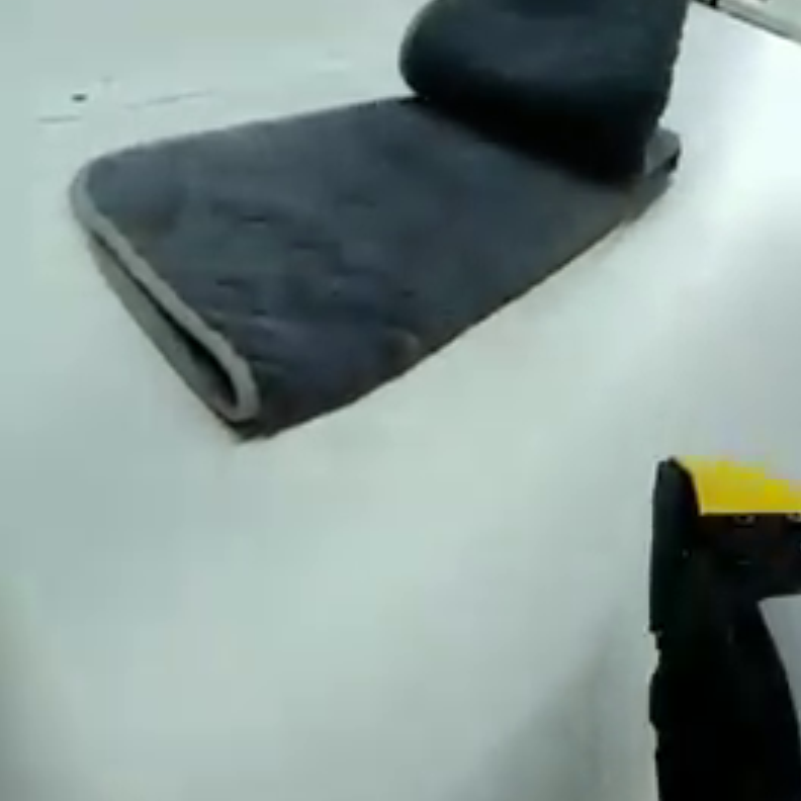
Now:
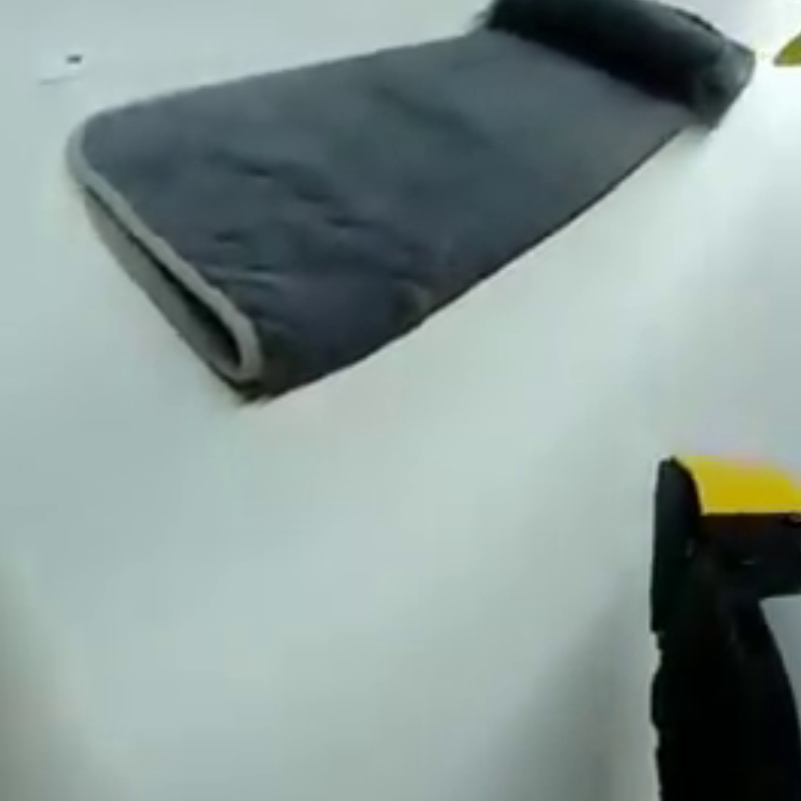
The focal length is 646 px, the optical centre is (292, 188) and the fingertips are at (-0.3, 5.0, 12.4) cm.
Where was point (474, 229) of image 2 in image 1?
[465, 277]
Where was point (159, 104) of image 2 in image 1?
[163, 149]
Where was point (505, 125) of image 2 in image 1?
[496, 177]
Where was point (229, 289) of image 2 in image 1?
[228, 333]
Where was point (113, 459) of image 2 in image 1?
[113, 491]
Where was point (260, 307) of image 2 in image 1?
[257, 351]
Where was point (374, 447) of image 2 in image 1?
[365, 485]
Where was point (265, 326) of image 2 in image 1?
[262, 368]
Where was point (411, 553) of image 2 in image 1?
[401, 584]
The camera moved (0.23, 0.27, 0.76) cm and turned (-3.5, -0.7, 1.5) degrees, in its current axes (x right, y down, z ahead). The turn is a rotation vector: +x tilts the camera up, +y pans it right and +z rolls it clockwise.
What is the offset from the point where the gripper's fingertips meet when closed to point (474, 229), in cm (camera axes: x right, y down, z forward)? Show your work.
Same point in image 1: (465, 277)
Lens distortion: small
Corrected for the turn = (465, 277) rotated by (3.5, 0.7, -1.5) degrees = (474, 233)
Shift in y = 233 - 229 = 4 px, too small to triangulate
Depth by eye ≈ 23.2 cm
Right of the camera ≈ 6.7 cm
Down from the camera ≈ 1.5 cm
From the fingertips = (right, down, depth) - fingertips = (6.7, 1.5, 23.2) - (-0.3, 5.0, 12.4) = (7.0, -3.5, 10.8) cm
Would the fingertips close on that exact spot? no
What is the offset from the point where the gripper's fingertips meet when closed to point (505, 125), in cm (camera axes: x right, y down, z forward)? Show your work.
Same point in image 1: (496, 177)
Lens distortion: small
Corrected for the turn = (496, 177) rotated by (3.5, 0.7, -1.5) degrees = (504, 132)
Shift in y = 132 - 125 = 7 px, too small to triangulate
Depth by eye ≈ 31.5 cm
Right of the camera ≈ 10.8 cm
Down from the camera ≈ -3.2 cm
From the fingertips = (right, down, depth) - fingertips = (10.8, -3.2, 31.5) - (-0.3, 5.0, 12.4) = (11.1, -8.2, 19.1) cm
Would the fingertips close on that exact spot? no
